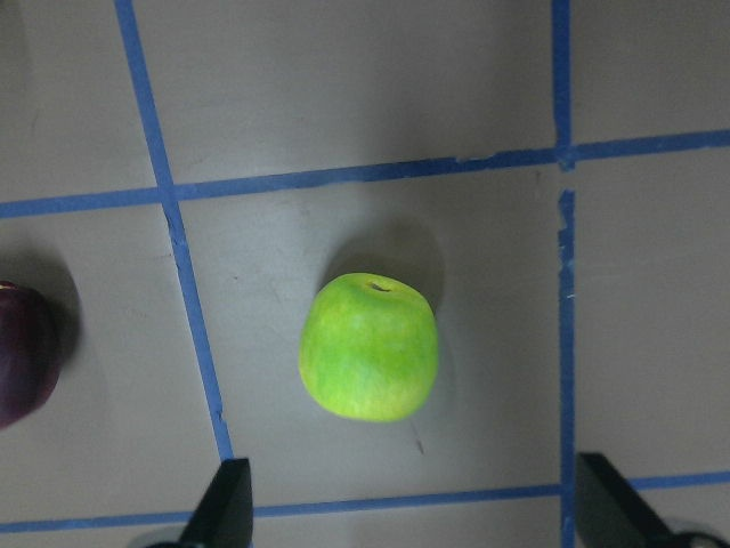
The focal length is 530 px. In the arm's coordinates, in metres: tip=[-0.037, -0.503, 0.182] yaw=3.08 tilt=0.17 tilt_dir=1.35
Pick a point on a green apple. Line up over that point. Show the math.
Green apple: pixel (368, 347)
Spot straight below the gripper: (398, 321)
Offset right in the picture ≈ -0.015 m
Offset up in the picture ≈ -0.011 m
Picture right, in the arm's axes = (cos(yaw), sin(yaw)) = (cos(3.08), sin(3.08)) = (-0.998, 0.062)
Picture up, in the arm's axes = (-sin(yaw), cos(yaw)) = (-0.062, -0.998)
Move = offset right × picture right + offset up × picture up = -0.015 × (-0.998, 0.062) + (-0.011) × (-0.062, -0.998) = (0.016, 0.010) m
New position = tip + move = (-0.037, -0.503) + (0.016, 0.010) = (-0.021, -0.493) m
Length of the move = √(0.016² + 0.010²) = 0.019 m
Lined up already (within 0.02 m)? 0.019 < 0.02, so yes
